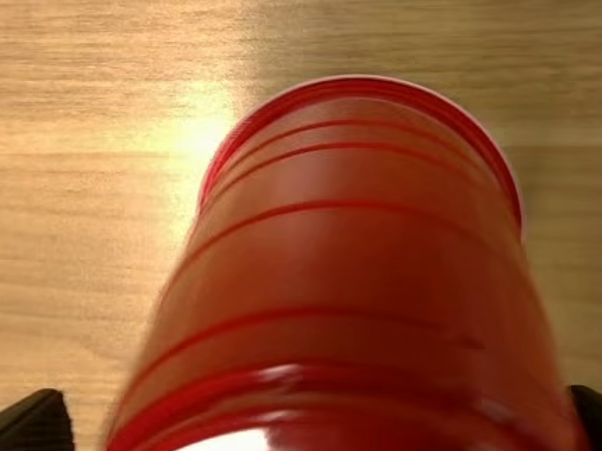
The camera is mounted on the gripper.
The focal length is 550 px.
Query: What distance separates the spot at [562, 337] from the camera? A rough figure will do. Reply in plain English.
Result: The spot at [562, 337] lies at roughly 0.17 metres from the camera.
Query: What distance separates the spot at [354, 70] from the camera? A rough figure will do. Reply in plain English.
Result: The spot at [354, 70] lies at roughly 0.15 metres from the camera.
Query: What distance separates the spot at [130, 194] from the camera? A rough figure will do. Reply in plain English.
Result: The spot at [130, 194] lies at roughly 0.17 metres from the camera.
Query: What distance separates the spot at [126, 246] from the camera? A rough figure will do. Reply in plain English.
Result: The spot at [126, 246] lies at roughly 0.17 metres from the camera.
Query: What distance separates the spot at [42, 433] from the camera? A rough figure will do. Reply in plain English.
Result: The spot at [42, 433] lies at roughly 0.07 metres from the camera.
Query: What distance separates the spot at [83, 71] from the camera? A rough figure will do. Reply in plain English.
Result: The spot at [83, 71] lies at roughly 0.15 metres from the camera.
